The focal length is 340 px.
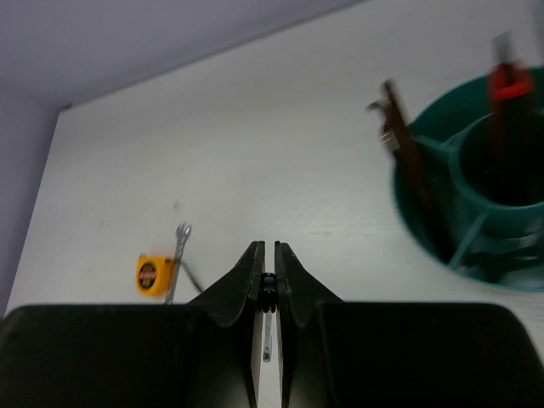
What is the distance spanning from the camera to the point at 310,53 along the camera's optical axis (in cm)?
44.5

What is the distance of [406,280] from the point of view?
1.017 ft

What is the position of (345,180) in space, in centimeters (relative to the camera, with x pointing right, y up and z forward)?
(8.4, 2.4, 37.0)

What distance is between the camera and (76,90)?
0.755 metres

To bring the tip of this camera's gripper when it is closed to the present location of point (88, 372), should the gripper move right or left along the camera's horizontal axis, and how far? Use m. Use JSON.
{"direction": "left", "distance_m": 0.017}

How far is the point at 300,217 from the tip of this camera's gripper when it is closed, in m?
0.242

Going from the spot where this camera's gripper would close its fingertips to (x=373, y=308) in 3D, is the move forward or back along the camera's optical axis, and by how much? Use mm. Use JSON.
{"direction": "back", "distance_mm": 115}

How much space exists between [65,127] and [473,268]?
0.866 m

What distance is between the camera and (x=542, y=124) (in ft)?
0.629

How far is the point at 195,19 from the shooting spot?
1.688ft

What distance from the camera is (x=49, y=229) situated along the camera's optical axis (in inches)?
27.62

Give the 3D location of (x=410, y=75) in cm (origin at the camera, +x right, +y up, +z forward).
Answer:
(15.4, 13.9, 36.2)

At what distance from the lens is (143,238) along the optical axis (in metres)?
0.527

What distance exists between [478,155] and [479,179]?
0.68 inches

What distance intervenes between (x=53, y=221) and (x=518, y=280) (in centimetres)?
78.6

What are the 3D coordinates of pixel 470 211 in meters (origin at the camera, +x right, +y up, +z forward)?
(0.134, -0.006, 0.220)

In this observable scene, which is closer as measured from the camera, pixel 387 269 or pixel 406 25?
pixel 387 269

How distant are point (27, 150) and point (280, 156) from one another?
703 millimetres

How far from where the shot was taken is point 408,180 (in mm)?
248

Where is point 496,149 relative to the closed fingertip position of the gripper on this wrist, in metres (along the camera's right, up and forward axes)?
(0.131, 0.052, 0.042)

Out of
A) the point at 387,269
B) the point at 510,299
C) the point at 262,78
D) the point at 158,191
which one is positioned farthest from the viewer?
the point at 158,191

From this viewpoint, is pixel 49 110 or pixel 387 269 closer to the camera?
pixel 387 269

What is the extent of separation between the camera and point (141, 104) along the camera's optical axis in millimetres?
635

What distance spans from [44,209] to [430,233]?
78.7 cm

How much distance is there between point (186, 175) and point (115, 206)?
17.5 cm

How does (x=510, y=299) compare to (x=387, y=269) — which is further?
(x=387, y=269)

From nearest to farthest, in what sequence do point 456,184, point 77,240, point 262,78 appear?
point 456,184 → point 262,78 → point 77,240
